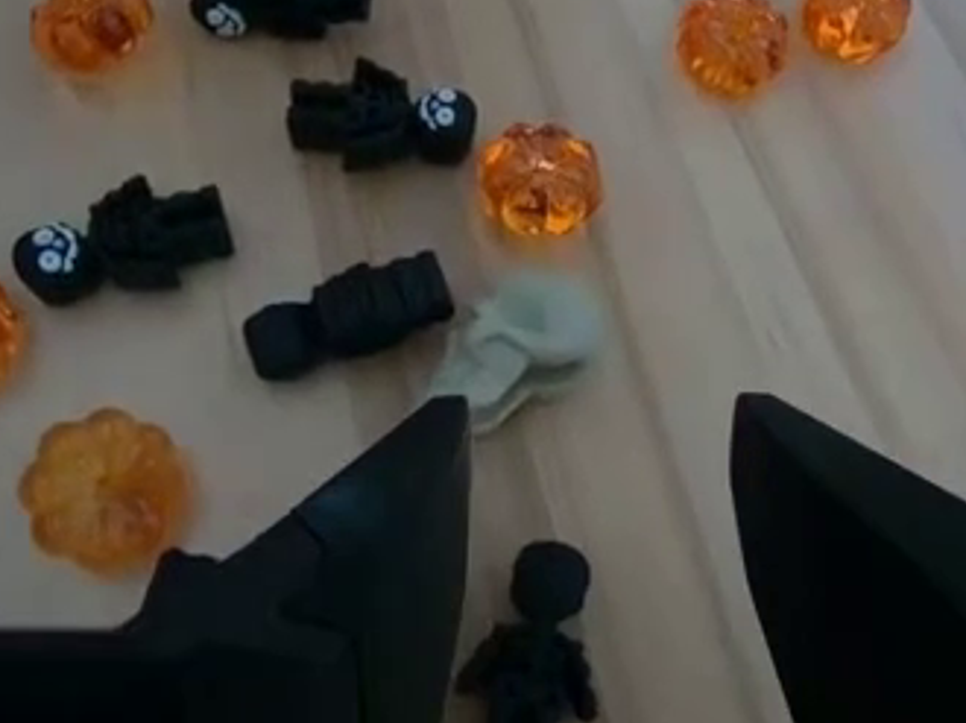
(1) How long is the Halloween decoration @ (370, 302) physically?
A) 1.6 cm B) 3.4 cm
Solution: B)
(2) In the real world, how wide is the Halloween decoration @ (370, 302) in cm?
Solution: 1.3 cm.
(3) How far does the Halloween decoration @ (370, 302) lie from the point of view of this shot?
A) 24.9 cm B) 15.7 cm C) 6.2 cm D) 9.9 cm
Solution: B)
